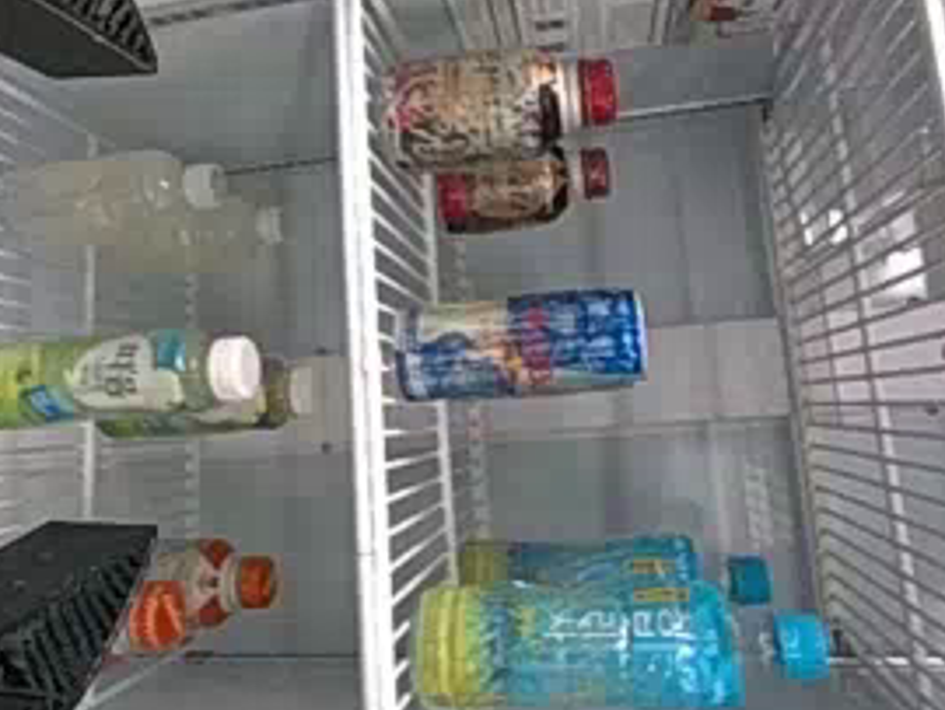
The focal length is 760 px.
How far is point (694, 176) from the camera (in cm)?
69.7
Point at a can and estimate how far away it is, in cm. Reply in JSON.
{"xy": [523, 344], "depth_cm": 39.7}
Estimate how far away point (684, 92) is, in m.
0.64
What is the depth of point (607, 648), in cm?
37.5
